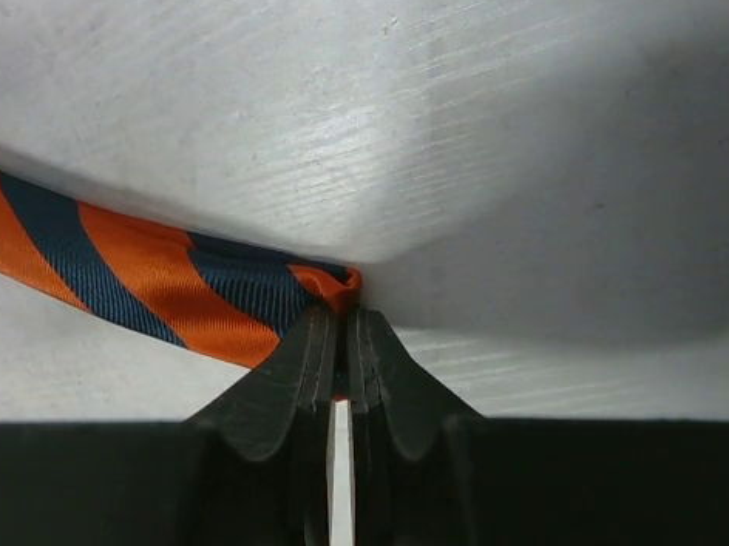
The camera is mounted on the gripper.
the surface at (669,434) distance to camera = 3.3 cm
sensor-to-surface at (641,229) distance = 12.4 cm
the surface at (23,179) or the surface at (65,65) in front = the surface at (65,65)
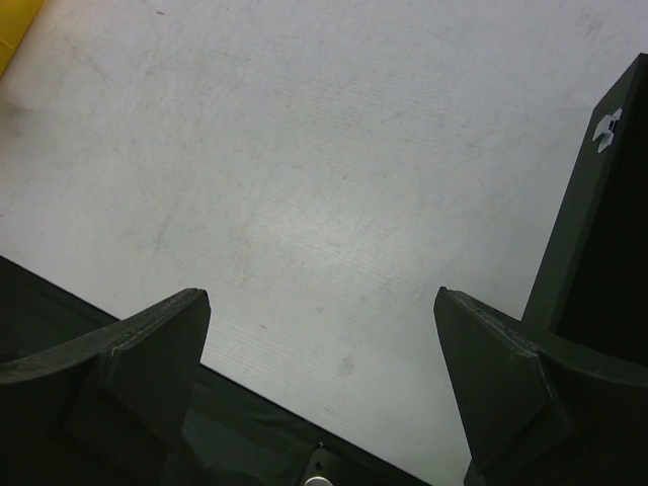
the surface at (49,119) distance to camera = 48.5 cm
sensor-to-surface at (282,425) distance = 35.5 cm
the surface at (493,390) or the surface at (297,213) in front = the surface at (493,390)
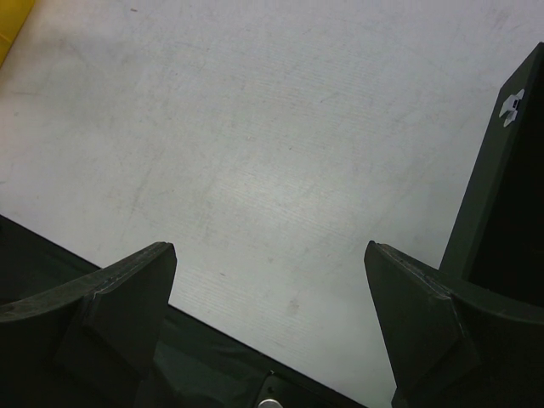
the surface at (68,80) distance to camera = 48.2 cm
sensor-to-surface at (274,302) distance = 36.1 cm
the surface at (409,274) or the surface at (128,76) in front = the surface at (409,274)
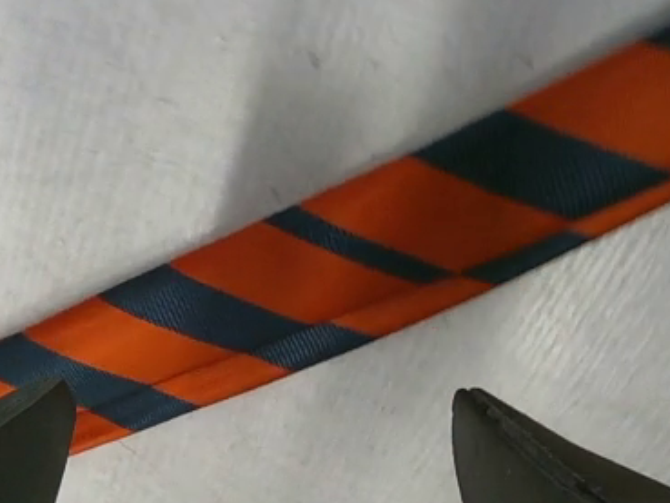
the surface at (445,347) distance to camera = 20.7 cm
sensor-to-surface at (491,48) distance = 18.3 cm
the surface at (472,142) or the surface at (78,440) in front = the surface at (472,142)
